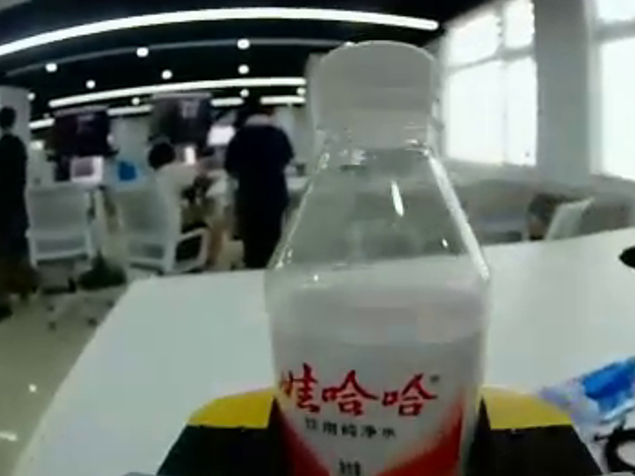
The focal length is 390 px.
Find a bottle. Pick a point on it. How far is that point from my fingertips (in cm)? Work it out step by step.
Where the fingertips would meet: pixel (367, 376), depth ≈ 12.4 cm
Bottle: pixel (377, 279), depth ≈ 7.8 cm
Ahead = object depth - fingertip depth = 7.8 - 12.4 = -4.6 cm
Right of the fingertips ≈ 0.3 cm
Down from the fingertips ≈ -4.0 cm
Total distance = √(ahead² + right² + down²) = √((-4.6)² + 0.3² + (-4.0)²) = 6.1 cm
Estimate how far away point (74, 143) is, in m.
2.498
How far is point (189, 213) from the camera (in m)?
2.458
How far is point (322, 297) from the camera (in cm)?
7.7
